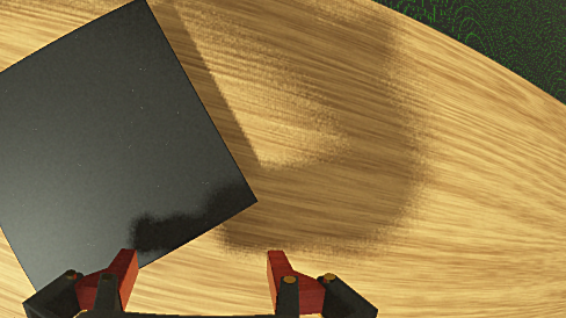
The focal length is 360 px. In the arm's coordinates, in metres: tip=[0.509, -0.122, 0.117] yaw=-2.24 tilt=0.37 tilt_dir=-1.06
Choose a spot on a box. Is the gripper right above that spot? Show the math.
Box: pixel (99, 150)
Spot straight below the gripper: (192, 237)
Error right in the image ≈ -0.050 m
Error up in the image ≈ 0.051 m
Image right, in the arm's axes = (cos(yaw), sin(yaw)) = (cos(-2.24), sin(-2.24)) = (-0.620, -0.784)
Image up, in the arm's axes = (-sin(yaw), cos(yaw)) = (0.784, -0.620)
Move = error right × image right + error up × image up = -0.050 × (-0.620, -0.784) + 0.051 × (0.784, -0.620) = (0.071, 0.008) m
Target = tip + move = (0.509, -0.122) + (0.071, 0.008) = (0.580, -0.114) m
Length of the move = √(0.071² + 0.008²) = 0.071 m
Lined up (within 0.02 m)? 0.071 ≥ 0.02, so no
